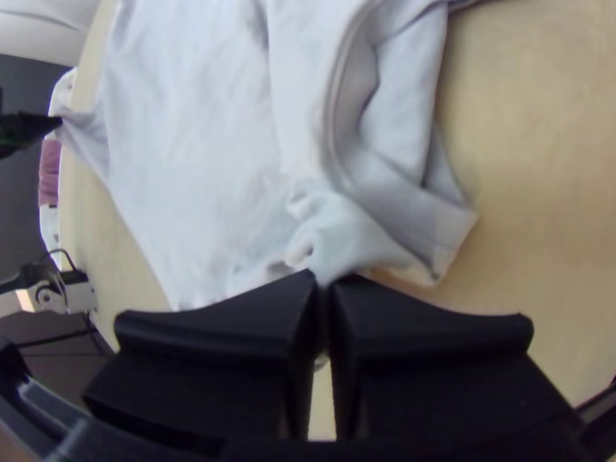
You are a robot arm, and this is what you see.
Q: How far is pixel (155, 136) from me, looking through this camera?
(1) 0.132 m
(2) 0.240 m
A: (2)
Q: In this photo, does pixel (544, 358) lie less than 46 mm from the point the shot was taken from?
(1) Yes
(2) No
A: (2)
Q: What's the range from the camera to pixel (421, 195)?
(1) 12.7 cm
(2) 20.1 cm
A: (1)
